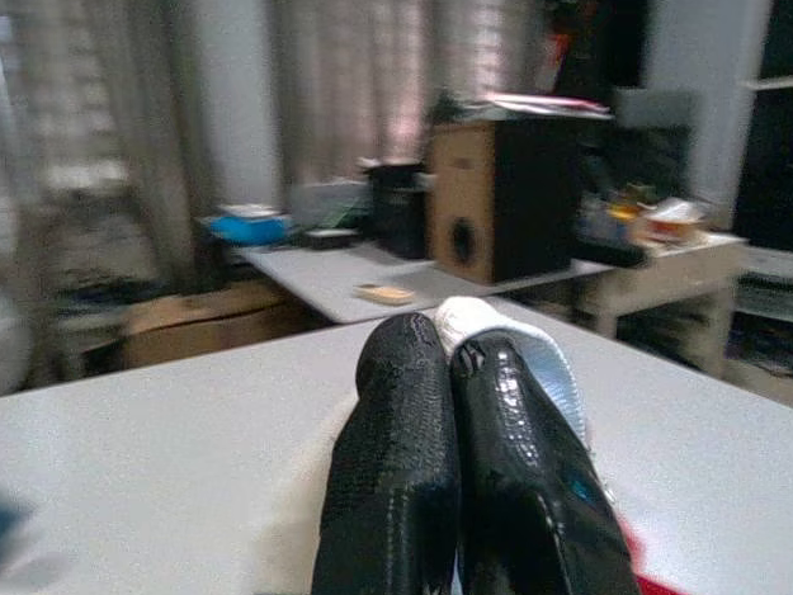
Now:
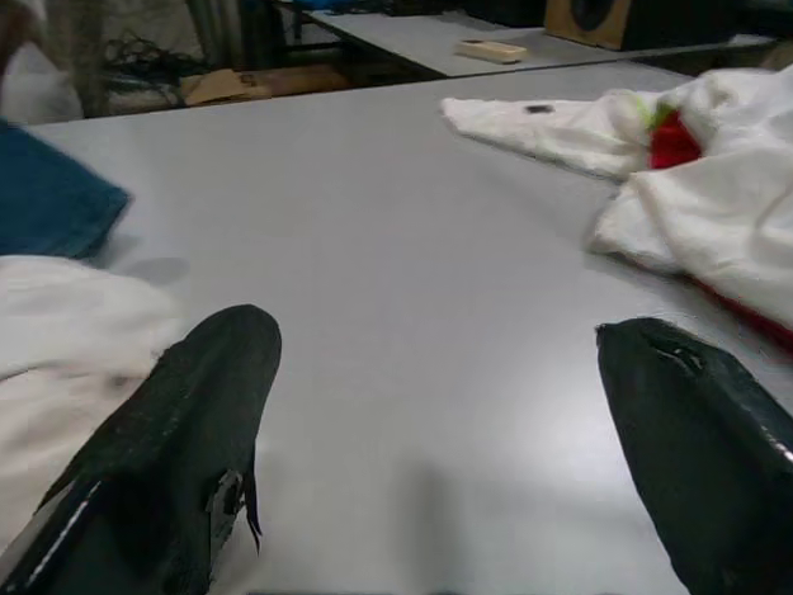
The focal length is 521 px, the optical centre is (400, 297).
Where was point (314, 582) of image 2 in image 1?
out of view
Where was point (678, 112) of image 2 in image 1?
hidden
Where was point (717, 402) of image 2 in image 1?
on the gripper
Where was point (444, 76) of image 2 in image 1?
[344, 322]
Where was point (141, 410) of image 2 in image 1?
on the gripper
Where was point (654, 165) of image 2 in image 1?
hidden
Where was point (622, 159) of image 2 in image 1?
hidden
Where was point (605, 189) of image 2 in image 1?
hidden
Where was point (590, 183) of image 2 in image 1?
hidden
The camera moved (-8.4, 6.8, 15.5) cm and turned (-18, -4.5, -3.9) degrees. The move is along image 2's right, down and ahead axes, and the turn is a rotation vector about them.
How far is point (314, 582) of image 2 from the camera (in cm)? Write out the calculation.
In image 1: out of view, so can't triangulate
Depth ≈ 17.5 cm
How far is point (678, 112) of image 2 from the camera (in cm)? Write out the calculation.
In image 1: hidden, so can't triangulate
Depth ≈ 38.7 cm
